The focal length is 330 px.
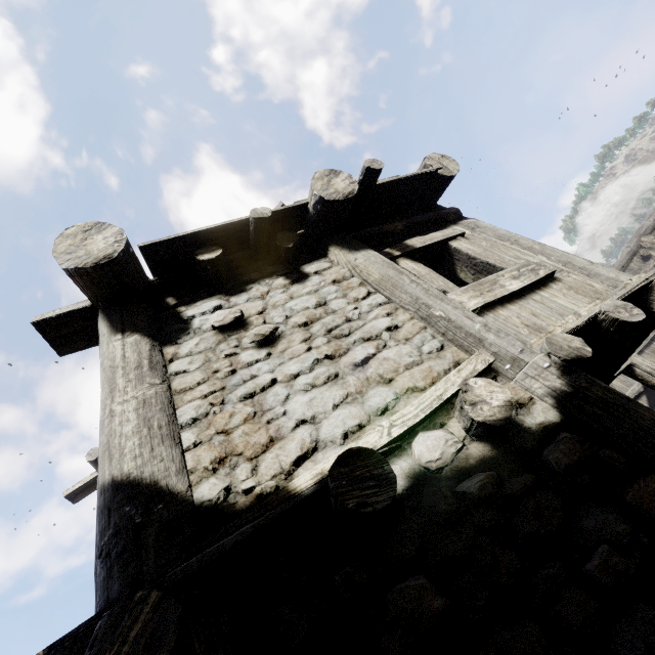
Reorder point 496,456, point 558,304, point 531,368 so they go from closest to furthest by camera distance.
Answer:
point 496,456
point 531,368
point 558,304

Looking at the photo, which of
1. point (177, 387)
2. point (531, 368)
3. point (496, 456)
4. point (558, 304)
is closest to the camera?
point (496, 456)

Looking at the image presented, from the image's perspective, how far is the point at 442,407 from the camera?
2.22 meters

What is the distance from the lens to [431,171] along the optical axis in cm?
478

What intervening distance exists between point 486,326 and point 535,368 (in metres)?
0.50

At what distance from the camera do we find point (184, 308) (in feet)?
11.0

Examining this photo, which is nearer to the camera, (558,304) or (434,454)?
(434,454)

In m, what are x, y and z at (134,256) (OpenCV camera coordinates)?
(-1.82, -0.67, 3.09)

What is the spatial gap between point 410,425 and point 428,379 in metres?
0.52

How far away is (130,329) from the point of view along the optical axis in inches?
113

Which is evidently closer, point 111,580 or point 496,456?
point 111,580

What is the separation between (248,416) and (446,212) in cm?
439

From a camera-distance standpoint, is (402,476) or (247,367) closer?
(402,476)

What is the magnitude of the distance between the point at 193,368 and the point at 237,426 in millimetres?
754

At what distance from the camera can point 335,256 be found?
398 cm

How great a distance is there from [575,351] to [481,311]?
3.14 ft

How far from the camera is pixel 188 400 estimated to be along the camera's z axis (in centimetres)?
239

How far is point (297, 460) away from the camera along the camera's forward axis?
1.97m

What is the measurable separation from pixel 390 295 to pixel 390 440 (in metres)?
1.69

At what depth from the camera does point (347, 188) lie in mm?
3801

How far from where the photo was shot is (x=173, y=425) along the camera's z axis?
7.09 feet

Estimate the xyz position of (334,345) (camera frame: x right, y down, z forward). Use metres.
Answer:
(0.06, 0.15, 2.81)

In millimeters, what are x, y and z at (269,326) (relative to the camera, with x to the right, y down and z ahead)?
(-512, -5, 2902)
